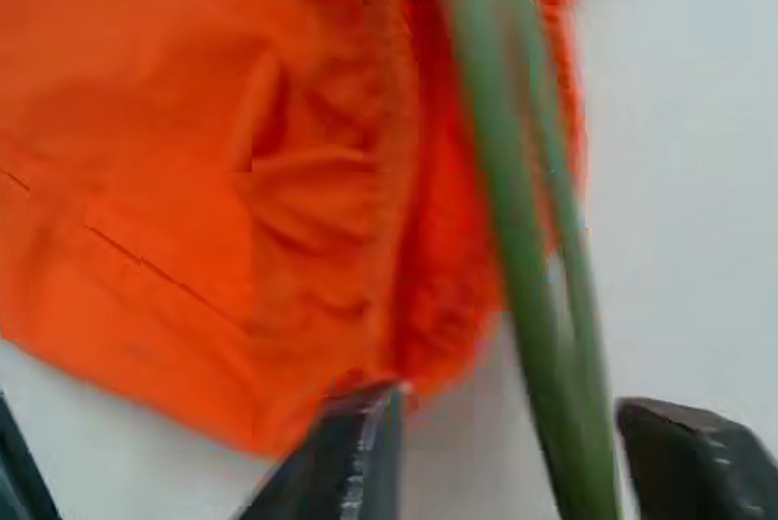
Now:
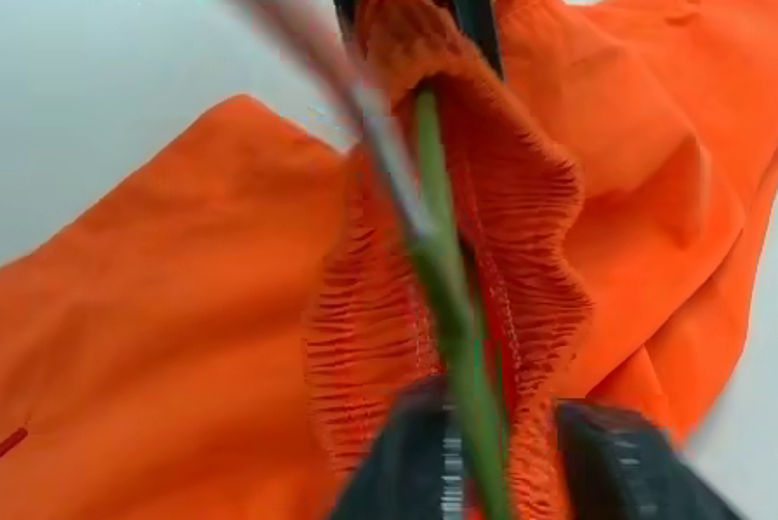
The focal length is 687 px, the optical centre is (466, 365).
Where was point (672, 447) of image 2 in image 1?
on the gripper
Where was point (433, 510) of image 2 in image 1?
on the gripper
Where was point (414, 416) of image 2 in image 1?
on the gripper
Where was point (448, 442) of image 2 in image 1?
on the gripper
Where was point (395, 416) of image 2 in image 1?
on the gripper
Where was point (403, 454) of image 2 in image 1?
on the gripper
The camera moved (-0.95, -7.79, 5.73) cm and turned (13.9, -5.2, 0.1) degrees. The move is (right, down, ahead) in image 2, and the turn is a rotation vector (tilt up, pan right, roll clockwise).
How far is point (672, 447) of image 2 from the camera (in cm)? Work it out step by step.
Same point in image 1: it moves with the camera, so can't triangulate
Depth by eye ≈ 7.7 cm
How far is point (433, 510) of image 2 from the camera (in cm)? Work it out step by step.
Same point in image 1: it moves with the camera, so can't triangulate
Depth by eye ≈ 6.5 cm
